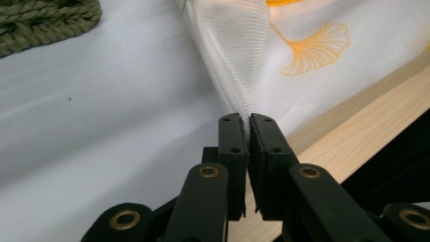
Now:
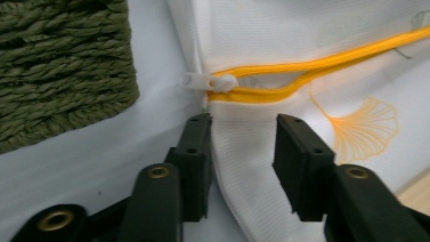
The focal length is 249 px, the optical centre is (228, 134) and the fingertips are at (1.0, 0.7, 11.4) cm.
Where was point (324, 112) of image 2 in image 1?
[281, 35]
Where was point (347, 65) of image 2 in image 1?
out of view
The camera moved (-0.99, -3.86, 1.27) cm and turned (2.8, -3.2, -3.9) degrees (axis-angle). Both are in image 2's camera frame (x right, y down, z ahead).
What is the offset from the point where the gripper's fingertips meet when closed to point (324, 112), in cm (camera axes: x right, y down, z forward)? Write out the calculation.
Match in image 1: (281, 35)
Lens distortion: small
Corrected for the turn = (281, 35) rotated by (-2.8, 3.2, 3.9) degrees = (301, 52)
Disparity in y = 52 − 112 = -60 px
Pixels from centre = 52 − 134 = -82 px
Depth = (focal length × move down − pixels from centre × move ahead) / disparity = (249 × (-3.86) − (-82) × 1.27) / (-60) = (-961.14 − (-104.14)) / (-60) = -857 / (-60) = 14.3 cm
Right of the camera = (x − centre x) × depth / focal length = (324 − 228) × 14.3 / 249 = 5.5 cm
Down from the camera = (y − centre y) × depth / focal length = (112 − 134) × 14.3 / 249 = -1.3 cm
From the fingertips = (right, down, depth) − fingertips = (5.5, -1.3, 14.3) − (1.0, 0.7, 11.4) = (4.5, -2.0, 2.9) cm
Between the fingers? no
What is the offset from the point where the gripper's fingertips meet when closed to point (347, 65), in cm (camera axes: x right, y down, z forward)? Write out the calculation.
Match in image 1: out of view, so can't triangulate
Depth by eye ≈ 15.4 cm
Right of the camera = (x − centre x) × depth / focal length = (347 − 228) × 15.4 / 249 = 7.4 cm
Down from the camera = (y − centre y) × depth / focal length = (65 − 134) × 15.4 / 249 = -4.3 cm
From the fingertips = (right, down, depth) − fingertips = (7.4, -4.3, 15.4) − (1.0, 0.7, 11.4) = (6.4, -5.0, 4.0) cm
Between the fingers? no
